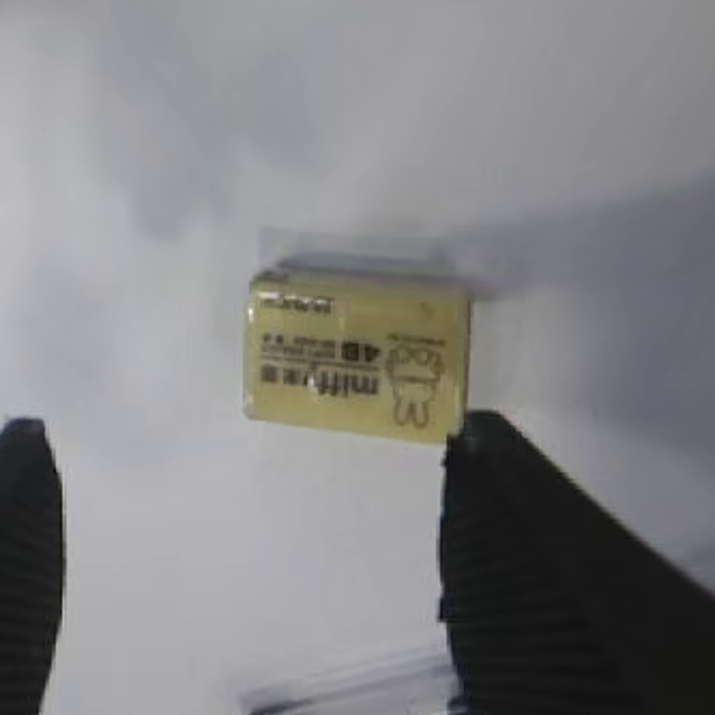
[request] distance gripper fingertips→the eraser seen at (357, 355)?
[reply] 2.2 cm
